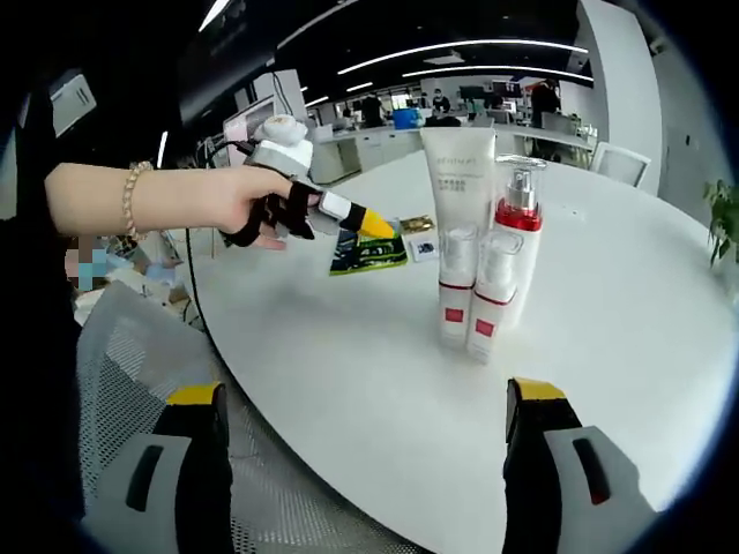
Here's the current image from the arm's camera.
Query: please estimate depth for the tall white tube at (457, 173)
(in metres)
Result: The depth is 0.17 metres.
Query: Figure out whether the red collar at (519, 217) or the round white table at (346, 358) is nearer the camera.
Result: The red collar is in front.
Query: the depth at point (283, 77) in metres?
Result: Depth: 3.06 metres.
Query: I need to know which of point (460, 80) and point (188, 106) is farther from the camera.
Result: Point (460, 80) is further.
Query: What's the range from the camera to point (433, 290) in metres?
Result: Roughly 0.29 metres.
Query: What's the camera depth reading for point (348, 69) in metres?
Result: Its depth is about 3.78 metres.
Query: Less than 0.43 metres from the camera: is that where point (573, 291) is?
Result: yes
